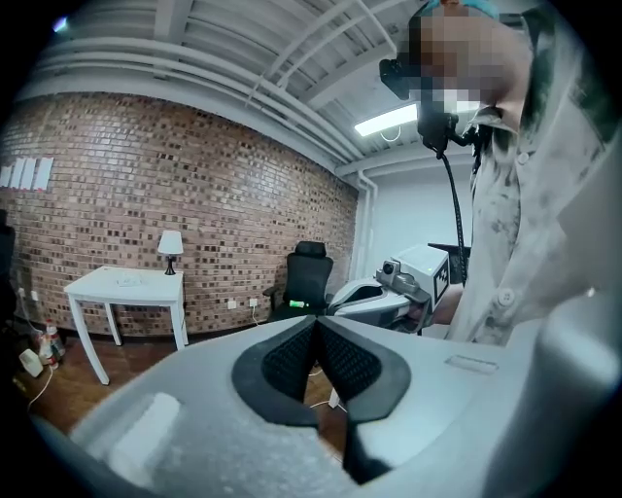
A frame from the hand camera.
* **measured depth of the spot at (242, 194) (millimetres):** 1391
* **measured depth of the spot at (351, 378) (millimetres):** 66
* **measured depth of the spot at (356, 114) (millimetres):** 1522
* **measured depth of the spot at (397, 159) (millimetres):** 1653
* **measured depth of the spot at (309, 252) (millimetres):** 1581
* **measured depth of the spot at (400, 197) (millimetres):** 2119
